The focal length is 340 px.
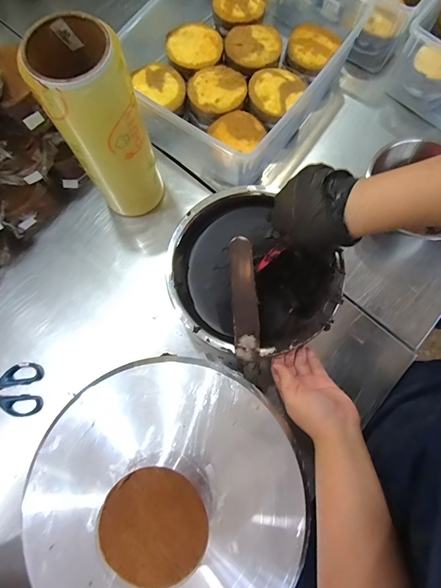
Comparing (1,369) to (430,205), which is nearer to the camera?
(430,205)

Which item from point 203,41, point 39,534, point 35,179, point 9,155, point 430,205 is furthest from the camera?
point 203,41

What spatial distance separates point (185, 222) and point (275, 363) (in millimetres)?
223

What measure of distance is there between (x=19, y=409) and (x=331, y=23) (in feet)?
2.656

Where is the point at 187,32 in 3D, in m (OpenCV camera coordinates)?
(-0.055, -0.437, 0.573)

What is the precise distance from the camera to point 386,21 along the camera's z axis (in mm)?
577

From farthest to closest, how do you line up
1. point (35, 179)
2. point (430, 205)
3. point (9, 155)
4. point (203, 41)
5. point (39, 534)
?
point (203, 41)
point (35, 179)
point (9, 155)
point (39, 534)
point (430, 205)

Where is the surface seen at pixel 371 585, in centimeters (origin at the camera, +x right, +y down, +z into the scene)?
(11.7, 22.5, 26.5)

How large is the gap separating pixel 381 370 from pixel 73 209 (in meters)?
0.555

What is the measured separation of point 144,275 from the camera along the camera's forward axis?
0.552m

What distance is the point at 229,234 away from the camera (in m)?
0.495

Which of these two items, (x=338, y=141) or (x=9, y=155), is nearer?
(x=9, y=155)

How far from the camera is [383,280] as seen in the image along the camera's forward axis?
587 millimetres

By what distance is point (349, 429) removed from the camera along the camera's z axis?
13.98 inches

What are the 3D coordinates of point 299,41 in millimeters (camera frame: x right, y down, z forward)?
(132, -425, 573)

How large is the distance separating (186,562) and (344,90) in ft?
2.429

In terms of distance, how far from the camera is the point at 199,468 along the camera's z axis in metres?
0.354

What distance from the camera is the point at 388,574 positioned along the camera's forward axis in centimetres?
27.0

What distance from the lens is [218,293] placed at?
486 millimetres

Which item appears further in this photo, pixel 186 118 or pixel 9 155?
pixel 186 118

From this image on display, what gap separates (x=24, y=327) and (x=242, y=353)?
1.114 ft

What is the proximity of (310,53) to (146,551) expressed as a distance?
712 millimetres

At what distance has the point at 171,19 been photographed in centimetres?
61.6
